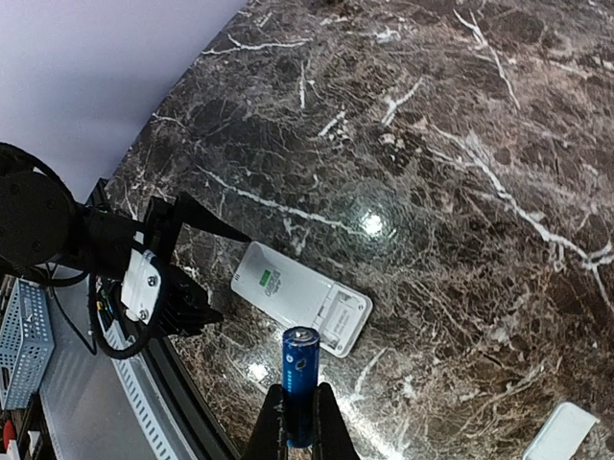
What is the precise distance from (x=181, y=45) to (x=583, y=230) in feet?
2.361

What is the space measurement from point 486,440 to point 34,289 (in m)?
0.884

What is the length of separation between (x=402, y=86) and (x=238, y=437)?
39.6cm

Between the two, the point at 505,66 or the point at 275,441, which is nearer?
the point at 275,441

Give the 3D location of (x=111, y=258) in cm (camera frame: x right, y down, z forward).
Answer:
(-14.8, 2.2, 23.2)

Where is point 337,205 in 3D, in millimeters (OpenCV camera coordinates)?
(37, -24, 307)

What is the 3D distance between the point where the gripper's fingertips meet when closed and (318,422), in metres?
0.023

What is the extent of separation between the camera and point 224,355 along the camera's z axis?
1.047 feet

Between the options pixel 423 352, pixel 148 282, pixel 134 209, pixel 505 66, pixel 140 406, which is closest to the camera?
pixel 148 282

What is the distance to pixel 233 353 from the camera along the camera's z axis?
0.314 m

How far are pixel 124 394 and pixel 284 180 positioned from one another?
0.368 metres

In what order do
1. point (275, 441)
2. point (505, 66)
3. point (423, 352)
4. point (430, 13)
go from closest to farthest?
point (275, 441), point (423, 352), point (505, 66), point (430, 13)

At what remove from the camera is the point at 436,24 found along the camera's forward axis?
12.35 inches

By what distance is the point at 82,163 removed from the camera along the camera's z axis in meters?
0.590

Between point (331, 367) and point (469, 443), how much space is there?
0.130 metres

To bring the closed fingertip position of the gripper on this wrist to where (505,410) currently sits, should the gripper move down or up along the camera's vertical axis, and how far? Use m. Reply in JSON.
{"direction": "down", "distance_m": 0.077}

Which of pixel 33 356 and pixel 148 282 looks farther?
pixel 33 356

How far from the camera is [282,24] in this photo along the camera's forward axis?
468mm

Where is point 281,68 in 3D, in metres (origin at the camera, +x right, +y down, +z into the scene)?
(-0.023, -0.228, 0.423)

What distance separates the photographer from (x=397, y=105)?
0.307 metres

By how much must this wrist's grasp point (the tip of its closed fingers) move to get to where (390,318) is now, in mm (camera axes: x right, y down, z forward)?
(73, 18, 155)

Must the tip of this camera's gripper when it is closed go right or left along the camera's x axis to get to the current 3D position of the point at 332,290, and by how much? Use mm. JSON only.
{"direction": "right", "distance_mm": 28}

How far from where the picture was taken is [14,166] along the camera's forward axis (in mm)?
191

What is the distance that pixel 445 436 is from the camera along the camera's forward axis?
0.194 m

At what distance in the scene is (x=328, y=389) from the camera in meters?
0.086

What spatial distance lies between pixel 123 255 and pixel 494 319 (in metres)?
0.288
